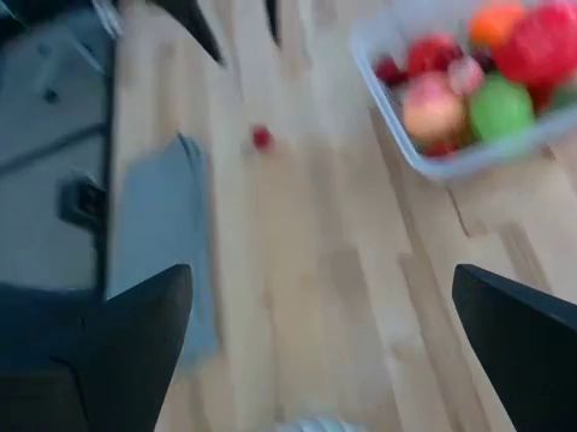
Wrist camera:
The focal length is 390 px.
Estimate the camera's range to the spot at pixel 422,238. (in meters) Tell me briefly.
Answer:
From the viewpoint of this photo, the spot at pixel 422,238 is 0.327 meters away.
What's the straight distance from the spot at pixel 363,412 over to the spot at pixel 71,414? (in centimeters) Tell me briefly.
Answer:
Going straight from the spot at pixel 363,412 to the spot at pixel 71,414 covers 28.1 centimeters.
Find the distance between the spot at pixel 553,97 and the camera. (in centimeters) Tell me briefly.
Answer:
From where the picture was taken, the spot at pixel 553,97 is about 28.8 centimeters away.
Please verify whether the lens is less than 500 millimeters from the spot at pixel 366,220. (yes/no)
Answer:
Yes
